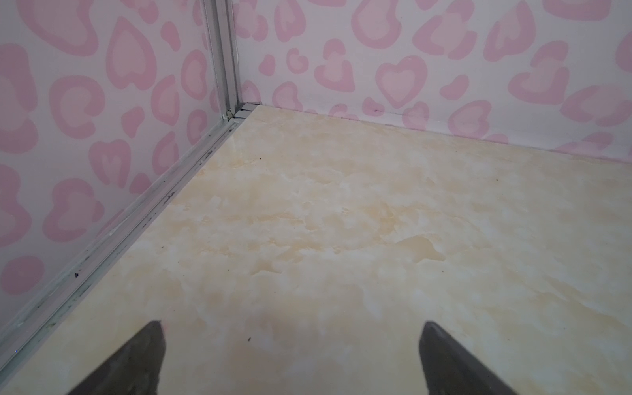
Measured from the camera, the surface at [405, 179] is 33.8 centimetres away.
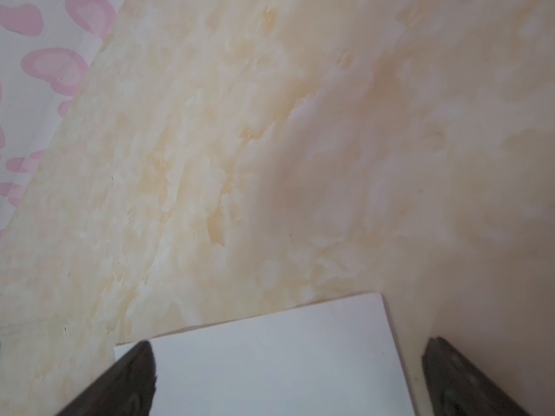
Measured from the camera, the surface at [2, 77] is 31.4 centimetres away.
